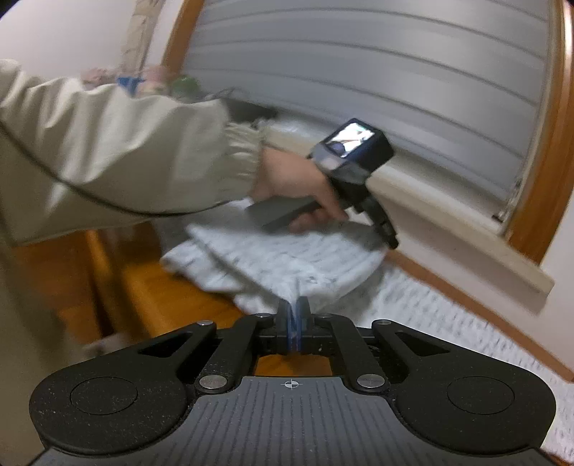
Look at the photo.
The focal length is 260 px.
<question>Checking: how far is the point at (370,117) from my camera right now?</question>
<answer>543 millimeters</answer>
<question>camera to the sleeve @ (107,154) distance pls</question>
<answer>186 millimeters</answer>
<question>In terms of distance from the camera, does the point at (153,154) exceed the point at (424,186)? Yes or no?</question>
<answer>no</answer>
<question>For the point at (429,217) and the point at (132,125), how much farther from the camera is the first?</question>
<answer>220 millimeters</answer>
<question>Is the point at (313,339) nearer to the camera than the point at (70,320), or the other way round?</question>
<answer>the point at (313,339)</answer>
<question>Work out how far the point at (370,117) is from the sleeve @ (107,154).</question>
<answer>531 millimeters</answer>
